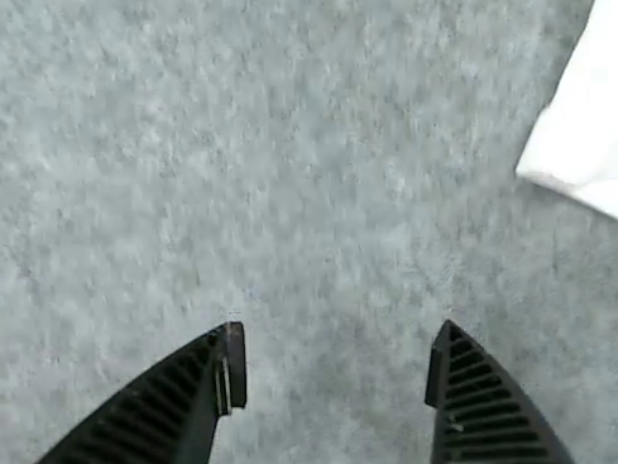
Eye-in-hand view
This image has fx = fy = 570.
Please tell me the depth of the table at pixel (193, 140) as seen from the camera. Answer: 17.0 centimetres
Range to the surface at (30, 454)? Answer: 18.7 centimetres
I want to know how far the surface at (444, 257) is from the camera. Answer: 18.0 centimetres
